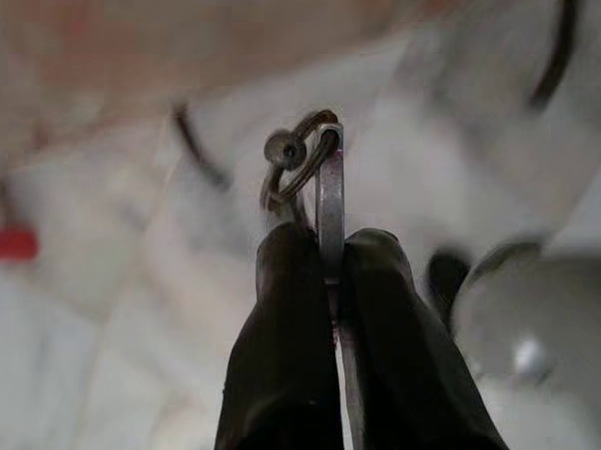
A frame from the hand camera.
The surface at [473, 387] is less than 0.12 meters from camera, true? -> yes
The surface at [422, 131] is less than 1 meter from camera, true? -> yes
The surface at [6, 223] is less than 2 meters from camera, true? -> yes
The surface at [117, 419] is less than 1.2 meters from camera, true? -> yes
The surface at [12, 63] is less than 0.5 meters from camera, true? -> yes
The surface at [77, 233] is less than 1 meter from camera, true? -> yes
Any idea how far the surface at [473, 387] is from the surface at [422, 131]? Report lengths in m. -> 0.587 meters
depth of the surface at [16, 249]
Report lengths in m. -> 0.754 meters
